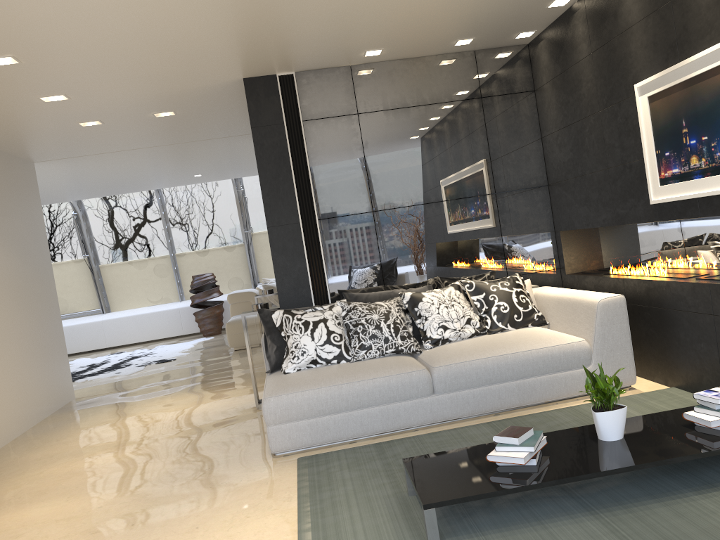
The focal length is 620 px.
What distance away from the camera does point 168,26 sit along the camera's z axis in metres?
4.04

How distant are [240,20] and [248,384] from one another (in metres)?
3.95

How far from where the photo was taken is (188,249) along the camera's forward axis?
1305 cm

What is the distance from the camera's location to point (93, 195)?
434 inches

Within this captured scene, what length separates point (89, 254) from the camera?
1245cm

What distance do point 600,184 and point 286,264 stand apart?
8.75 ft

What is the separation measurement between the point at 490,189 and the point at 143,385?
16.2 feet

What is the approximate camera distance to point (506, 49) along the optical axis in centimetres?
569

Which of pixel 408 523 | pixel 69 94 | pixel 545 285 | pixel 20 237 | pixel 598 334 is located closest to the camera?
pixel 408 523

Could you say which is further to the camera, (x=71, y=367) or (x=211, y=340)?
(x=211, y=340)

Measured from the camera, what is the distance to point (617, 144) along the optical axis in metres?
4.52

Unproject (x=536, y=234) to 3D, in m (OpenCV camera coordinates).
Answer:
(1.63, -0.33, 5.76)

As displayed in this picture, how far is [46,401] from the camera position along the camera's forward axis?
267 inches

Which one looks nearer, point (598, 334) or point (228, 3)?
point (228, 3)

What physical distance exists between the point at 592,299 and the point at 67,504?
3742mm

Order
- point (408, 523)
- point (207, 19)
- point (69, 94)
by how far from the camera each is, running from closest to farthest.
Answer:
1. point (408, 523)
2. point (207, 19)
3. point (69, 94)

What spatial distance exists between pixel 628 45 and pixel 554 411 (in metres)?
2.51

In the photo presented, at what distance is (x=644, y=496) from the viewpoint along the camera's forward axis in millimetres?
2780

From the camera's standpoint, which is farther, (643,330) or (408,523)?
(643,330)

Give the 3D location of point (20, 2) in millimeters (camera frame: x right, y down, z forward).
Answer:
(-1848, -1458, 3397)

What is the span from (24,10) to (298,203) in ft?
8.39

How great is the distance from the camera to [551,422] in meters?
3.97

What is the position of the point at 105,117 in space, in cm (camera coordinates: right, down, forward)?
(-244, -146, 597)
